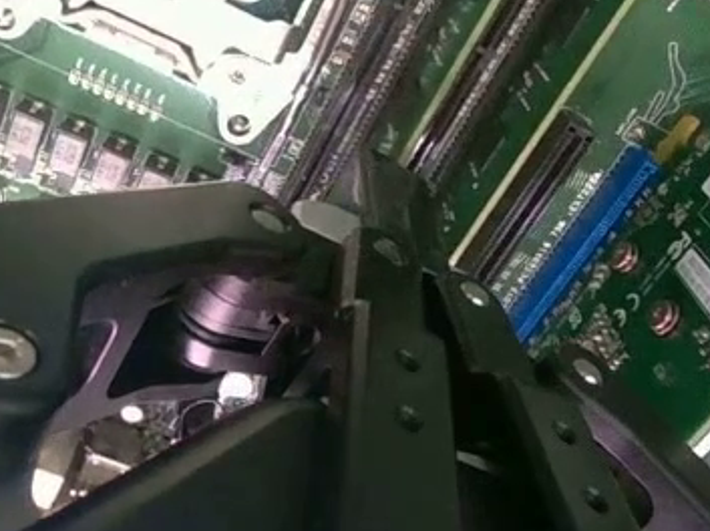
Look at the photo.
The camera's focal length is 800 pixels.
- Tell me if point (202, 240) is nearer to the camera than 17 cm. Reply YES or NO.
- YES.
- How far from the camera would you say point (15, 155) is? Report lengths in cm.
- Roughly 18.5 cm.
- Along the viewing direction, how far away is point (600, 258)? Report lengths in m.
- Roughly 0.185 m.
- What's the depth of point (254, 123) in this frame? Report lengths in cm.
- Roughly 18.2 cm.
